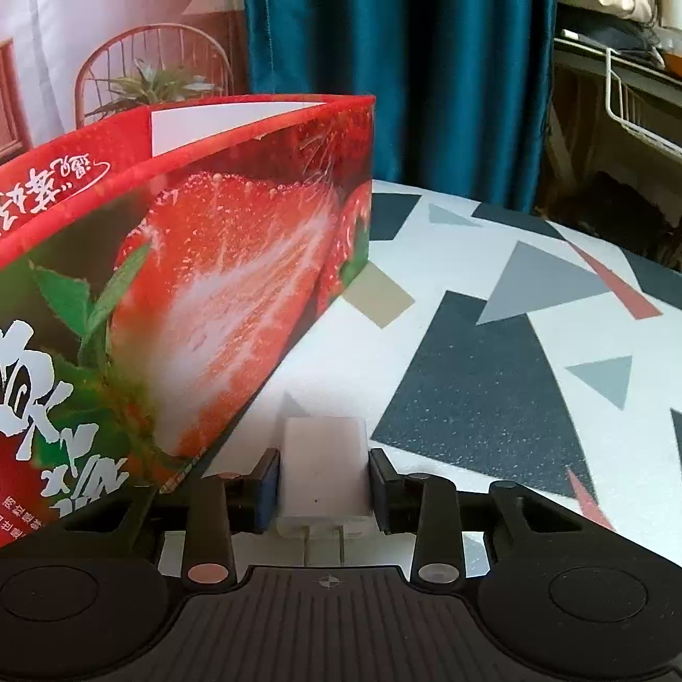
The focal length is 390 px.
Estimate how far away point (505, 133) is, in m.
0.478
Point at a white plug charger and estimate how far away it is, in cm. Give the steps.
Pixel: (324, 467)
Edges: (321, 417), (327, 539)
Apparent size = √((327 − 321)² + (539 − 417)²) = 122 px
Real size ≈ 4.3 cm
Depth = focal length × real size / apparent size = 390 × 4.3 / 122 = 13.7 cm
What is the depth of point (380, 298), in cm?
27.6
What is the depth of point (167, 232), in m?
0.115
